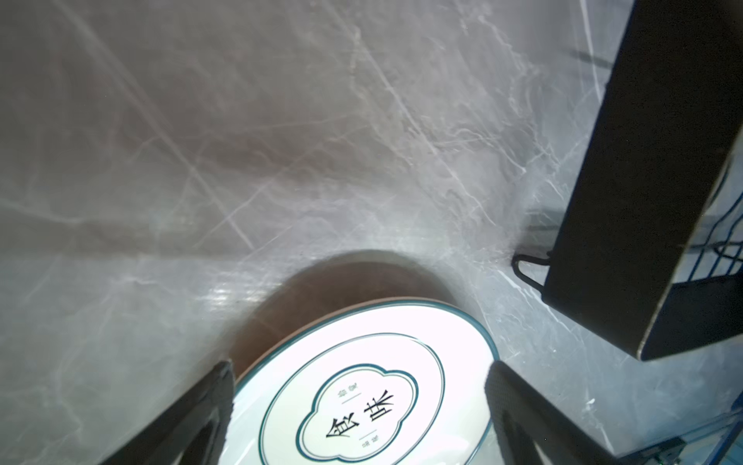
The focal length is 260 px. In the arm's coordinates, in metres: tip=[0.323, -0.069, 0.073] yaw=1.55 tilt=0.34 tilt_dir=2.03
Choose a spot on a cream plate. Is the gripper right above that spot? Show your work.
Cream plate: pixel (367, 390)
Going straight down, the gripper lands at: (331, 289)
Offset right in the image ≈ 0.020 m
Offset up in the image ≈ -0.072 m
Image right, in the arm's axes = (cos(yaw), sin(yaw)) = (cos(1.55), sin(1.55)) = (0.021, 1.000)
Image up, in the arm's axes = (-sin(yaw), cos(yaw)) = (-1.000, 0.021)
Move = offset right × image right + offset up × image up = 0.020 × (0.021, 1.000) + (-0.072) × (-1.000, 0.021) = (0.072, 0.018) m
Goal = tip + move = (0.323, -0.069) + (0.072, 0.018) = (0.395, -0.051) m
Distance to move = √(0.072² + 0.018²) = 0.074 m
Lined up (within 0.02 m)? 0.074 ≥ 0.02, so no
